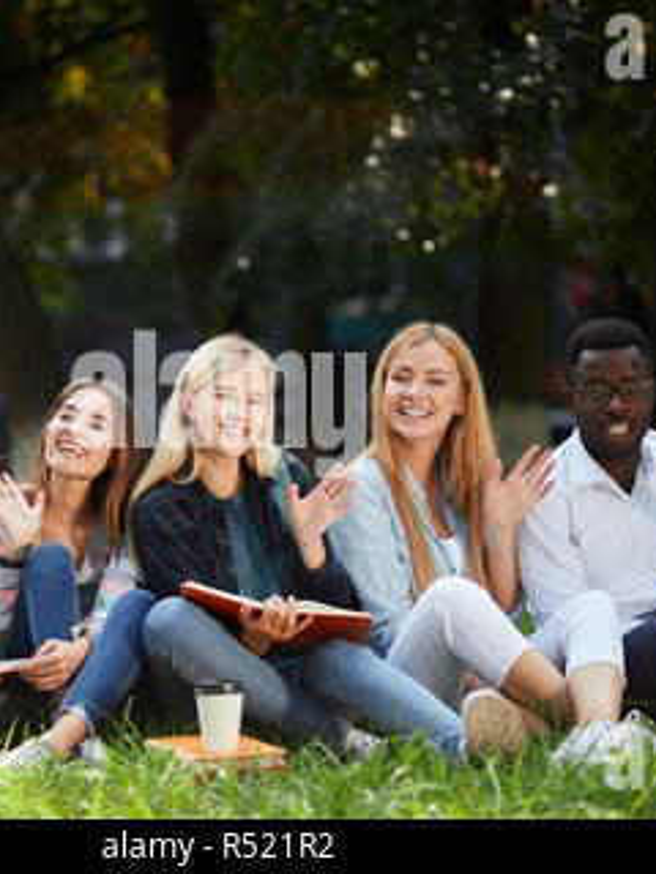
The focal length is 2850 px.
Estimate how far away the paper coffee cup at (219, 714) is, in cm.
713.7
